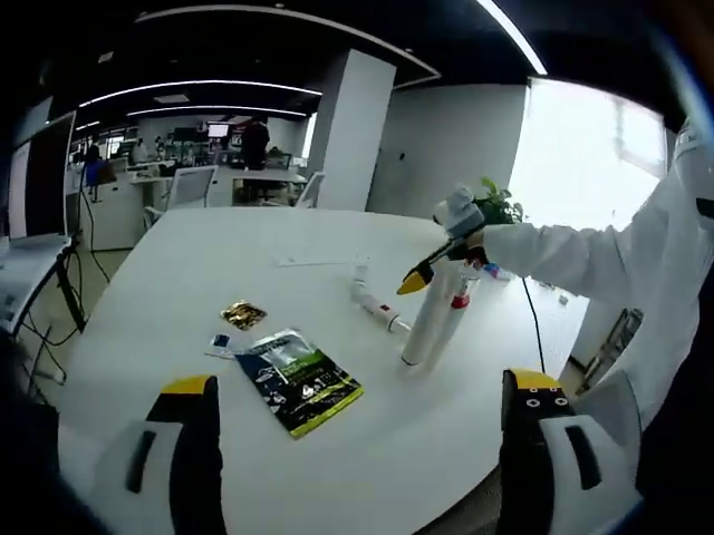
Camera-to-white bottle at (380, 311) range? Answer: 0.43 m
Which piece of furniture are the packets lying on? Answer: A white table
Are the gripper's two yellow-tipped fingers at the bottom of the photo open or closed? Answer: The gripper is open.
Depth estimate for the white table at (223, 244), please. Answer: 0.60 m
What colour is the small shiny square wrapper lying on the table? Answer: Gold
